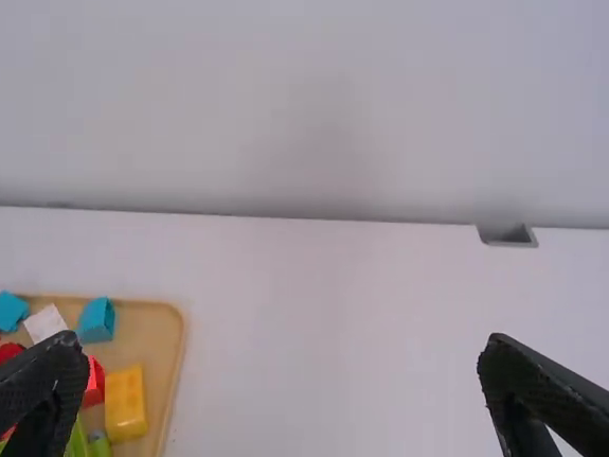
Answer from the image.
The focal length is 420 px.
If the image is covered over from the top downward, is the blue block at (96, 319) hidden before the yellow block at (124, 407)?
yes
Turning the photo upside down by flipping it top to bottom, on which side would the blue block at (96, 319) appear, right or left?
left
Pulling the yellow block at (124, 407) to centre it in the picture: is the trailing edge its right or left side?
left
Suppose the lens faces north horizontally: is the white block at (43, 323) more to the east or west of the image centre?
west
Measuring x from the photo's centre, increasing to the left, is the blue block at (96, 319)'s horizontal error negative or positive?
positive
